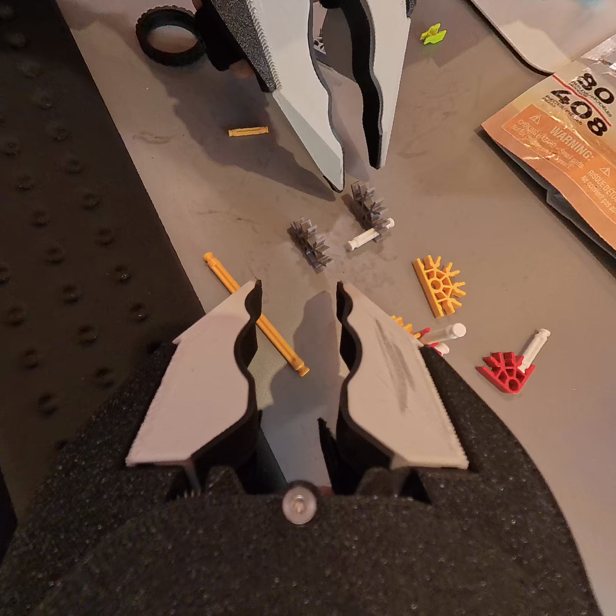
Tell me the distance from the camera to the surface at 398,440.
A. 35 millimeters B. 66 millimeters
=> B
Tell me the distance from the camera to the surface at 509,443.
A. 32 millimeters B. 66 millimeters C. 136 millimeters
=> B
Tell me the distance from the camera to the surface at 316,10.
A. 78 millimeters B. 136 millimeters C. 238 millimeters
=> C
Tell me the distance from the camera to the surface at 444,30.
A. 121 millimeters B. 85 millimeters C. 247 millimeters D. 173 millimeters
=> C
